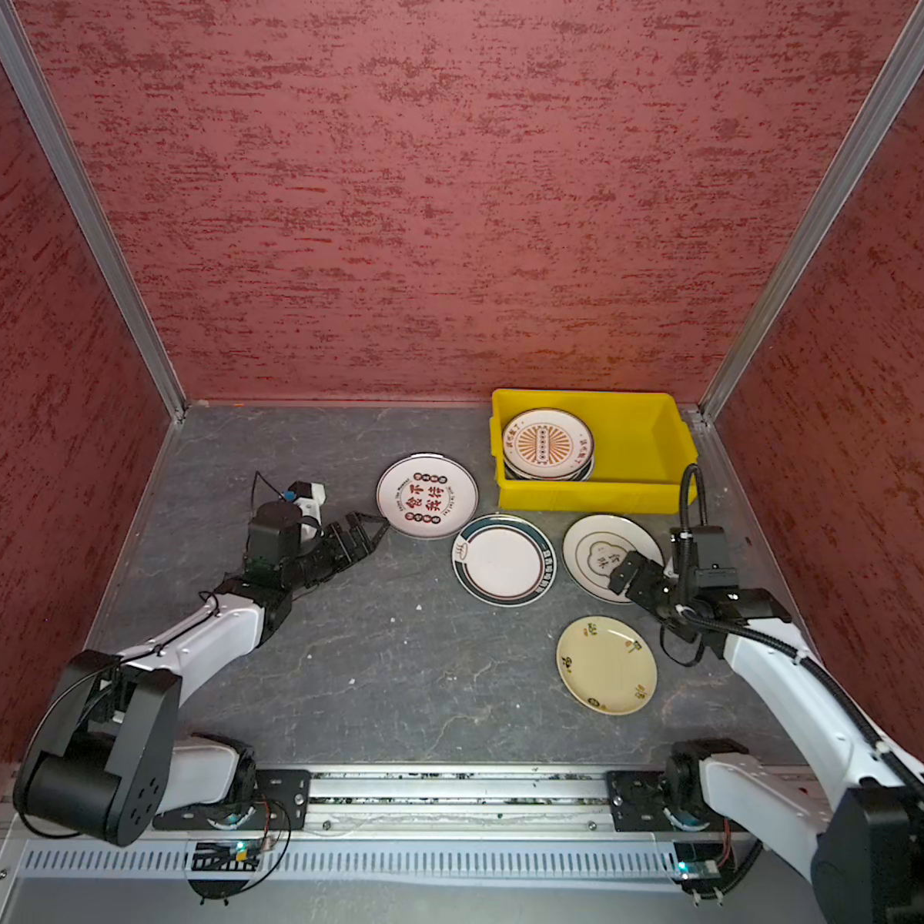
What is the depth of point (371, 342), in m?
1.148
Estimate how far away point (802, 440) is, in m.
0.998
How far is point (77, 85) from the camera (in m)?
0.799
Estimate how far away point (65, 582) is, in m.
0.889
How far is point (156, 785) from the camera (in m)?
0.454
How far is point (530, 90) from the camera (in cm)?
79.9
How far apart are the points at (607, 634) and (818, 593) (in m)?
0.378
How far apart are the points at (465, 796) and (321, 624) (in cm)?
33.2
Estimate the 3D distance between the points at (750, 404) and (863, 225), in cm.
38.4
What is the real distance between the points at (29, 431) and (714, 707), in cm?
108.6
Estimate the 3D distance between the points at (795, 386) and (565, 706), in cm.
71.3
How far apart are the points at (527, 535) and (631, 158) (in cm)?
64.5
